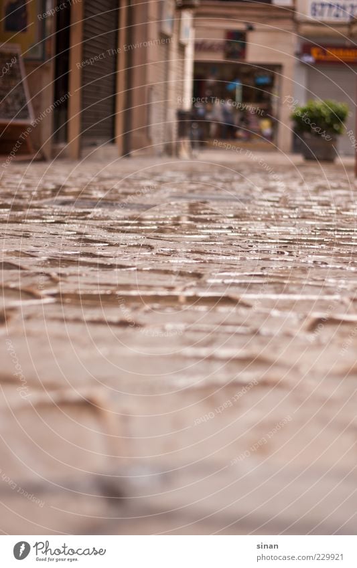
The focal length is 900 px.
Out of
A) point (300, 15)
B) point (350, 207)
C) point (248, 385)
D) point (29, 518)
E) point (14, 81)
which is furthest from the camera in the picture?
point (300, 15)

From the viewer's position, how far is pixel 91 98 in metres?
12.5

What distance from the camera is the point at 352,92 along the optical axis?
24.2m

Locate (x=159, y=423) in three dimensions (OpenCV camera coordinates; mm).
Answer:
(-26, 186, 1200)

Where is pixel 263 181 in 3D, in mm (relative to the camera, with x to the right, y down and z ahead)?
(802, -966, 8453)

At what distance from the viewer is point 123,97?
14.2 meters

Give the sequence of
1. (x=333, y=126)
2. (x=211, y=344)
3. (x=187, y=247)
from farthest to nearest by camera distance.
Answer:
(x=333, y=126) > (x=187, y=247) > (x=211, y=344)

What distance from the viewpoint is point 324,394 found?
1.38 m

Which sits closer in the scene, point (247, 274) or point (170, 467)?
point (170, 467)

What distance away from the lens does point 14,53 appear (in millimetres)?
9344

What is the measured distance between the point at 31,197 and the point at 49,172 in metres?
2.86

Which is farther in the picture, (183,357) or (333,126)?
(333,126)

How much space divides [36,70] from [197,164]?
3048 millimetres

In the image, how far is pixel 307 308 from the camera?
213 cm

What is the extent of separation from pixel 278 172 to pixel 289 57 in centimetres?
1361

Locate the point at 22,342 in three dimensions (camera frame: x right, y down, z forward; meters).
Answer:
(-0.29, 0.11, 1.67)

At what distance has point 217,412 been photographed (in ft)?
4.13

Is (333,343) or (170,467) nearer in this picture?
(170,467)

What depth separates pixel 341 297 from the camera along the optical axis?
2.31 m

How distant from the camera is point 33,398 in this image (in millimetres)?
1312

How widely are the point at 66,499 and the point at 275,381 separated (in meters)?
0.58

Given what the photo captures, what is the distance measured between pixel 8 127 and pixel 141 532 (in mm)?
9131

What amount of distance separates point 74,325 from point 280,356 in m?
0.45
